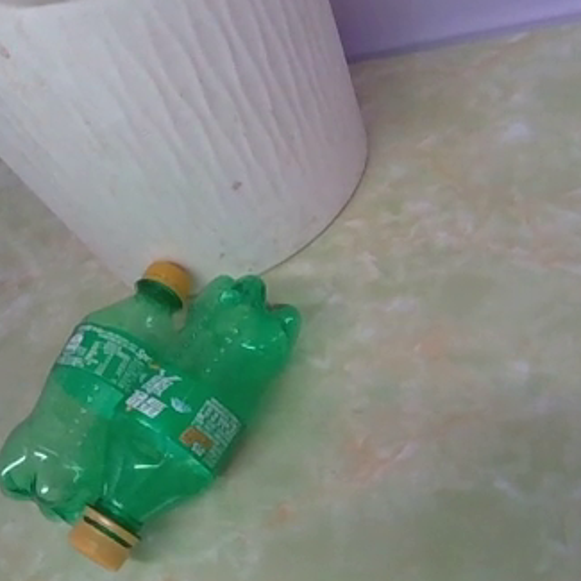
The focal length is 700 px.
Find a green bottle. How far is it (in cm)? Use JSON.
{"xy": [50, 462], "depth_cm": 36.2}
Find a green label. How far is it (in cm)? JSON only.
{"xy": [177, 404], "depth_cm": 33.7}
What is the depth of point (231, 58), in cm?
35.1
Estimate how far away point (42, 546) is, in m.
0.386
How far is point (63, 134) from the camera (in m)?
0.360
